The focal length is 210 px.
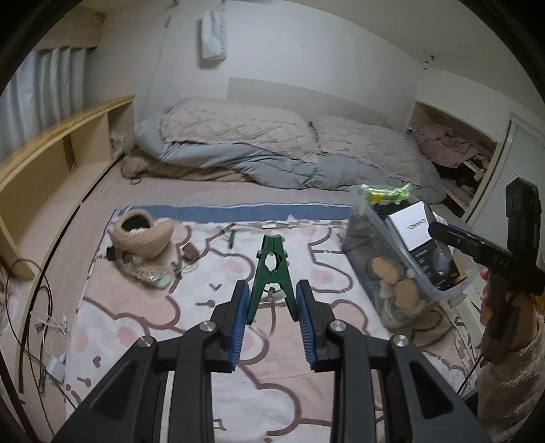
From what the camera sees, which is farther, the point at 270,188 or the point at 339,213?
the point at 270,188

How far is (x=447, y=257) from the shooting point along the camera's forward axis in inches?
12.40

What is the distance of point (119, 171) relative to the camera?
713 mm

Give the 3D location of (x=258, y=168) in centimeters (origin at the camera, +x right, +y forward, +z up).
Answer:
(-5.1, 79.7, 25.9)

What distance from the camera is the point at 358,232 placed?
0.51 metres

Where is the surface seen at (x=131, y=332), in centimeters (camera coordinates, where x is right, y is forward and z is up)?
(-27.2, 30.7, -19.2)

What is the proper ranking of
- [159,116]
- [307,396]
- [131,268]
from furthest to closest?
[159,116] → [131,268] → [307,396]

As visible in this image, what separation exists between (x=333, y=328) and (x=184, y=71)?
49.54 inches

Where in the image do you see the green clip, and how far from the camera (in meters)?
(271, 273), 0.117 meters

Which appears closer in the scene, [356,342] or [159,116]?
[356,342]

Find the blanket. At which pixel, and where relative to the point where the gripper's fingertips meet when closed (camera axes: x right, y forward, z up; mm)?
(187, 307), offset (-175, 264, -119)

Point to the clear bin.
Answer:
[402, 273]

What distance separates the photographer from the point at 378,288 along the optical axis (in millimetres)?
448

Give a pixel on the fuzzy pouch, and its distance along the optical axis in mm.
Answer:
(143,235), 373 mm

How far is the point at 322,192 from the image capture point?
872 millimetres

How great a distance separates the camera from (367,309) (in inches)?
17.69

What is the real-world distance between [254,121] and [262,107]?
195 mm

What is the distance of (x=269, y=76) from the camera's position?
0.93m

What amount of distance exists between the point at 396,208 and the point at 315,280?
0.28 meters

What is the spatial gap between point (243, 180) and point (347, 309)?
0.62 meters

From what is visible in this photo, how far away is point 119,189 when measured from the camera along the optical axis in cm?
62.8
